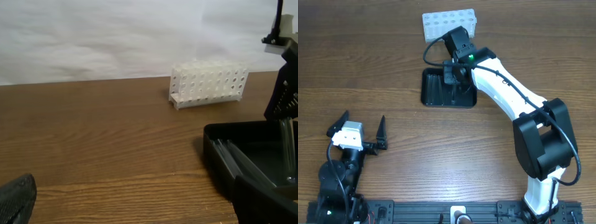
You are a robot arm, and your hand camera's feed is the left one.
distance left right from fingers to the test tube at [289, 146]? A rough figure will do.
right 22cm
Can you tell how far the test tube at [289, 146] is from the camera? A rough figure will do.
about 29cm
